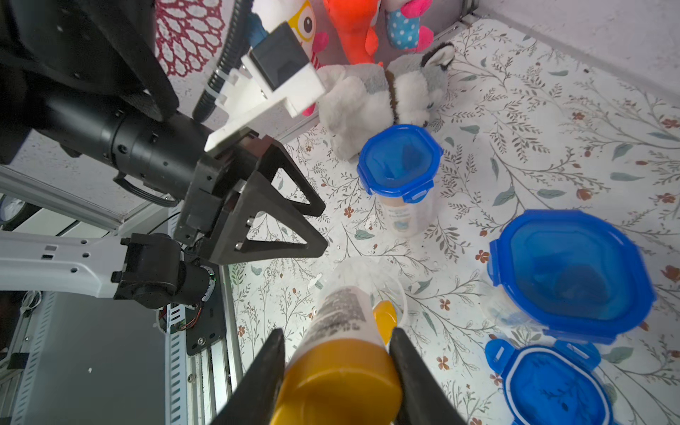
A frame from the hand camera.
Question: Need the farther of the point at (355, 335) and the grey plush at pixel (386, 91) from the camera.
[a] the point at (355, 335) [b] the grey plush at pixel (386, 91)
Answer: [b] the grey plush at pixel (386, 91)

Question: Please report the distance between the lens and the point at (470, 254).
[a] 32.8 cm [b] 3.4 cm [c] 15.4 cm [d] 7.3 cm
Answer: [a] 32.8 cm

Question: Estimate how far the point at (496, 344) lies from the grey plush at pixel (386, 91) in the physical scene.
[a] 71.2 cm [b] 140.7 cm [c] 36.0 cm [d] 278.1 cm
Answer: [c] 36.0 cm

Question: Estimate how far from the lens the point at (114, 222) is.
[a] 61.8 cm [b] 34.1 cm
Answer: [a] 61.8 cm

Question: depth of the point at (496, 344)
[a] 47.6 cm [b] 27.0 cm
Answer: [b] 27.0 cm

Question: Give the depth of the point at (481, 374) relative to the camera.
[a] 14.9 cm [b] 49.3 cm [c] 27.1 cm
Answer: [c] 27.1 cm

